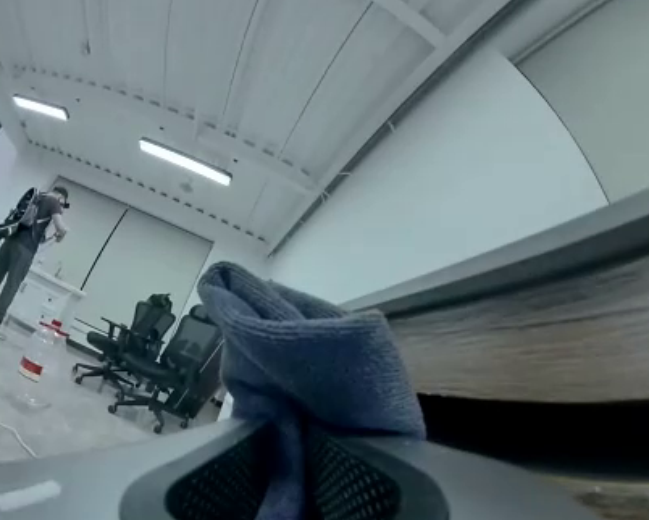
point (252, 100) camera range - 2.00 m
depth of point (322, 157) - 2.41 m
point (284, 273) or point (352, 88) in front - point (352, 88)
